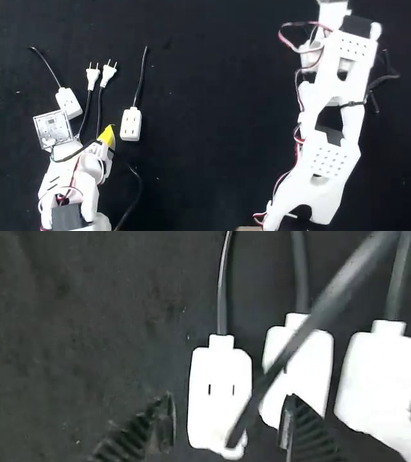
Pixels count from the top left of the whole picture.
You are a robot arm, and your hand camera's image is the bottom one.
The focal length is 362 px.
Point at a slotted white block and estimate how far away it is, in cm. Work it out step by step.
Position in the image: (219, 389)
Edge pixels: (214, 451), (224, 336)
Apparent size = √((224 − 214)² + (451 − 336)²) = 115 px
True size ≈ 6.0 cm
Distance = focal length × true size ÷ apparent size = 362 × 6.0 ÷ 115 = 18.9 cm
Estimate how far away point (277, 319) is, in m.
0.190
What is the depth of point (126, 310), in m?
0.183
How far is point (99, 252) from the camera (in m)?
0.175
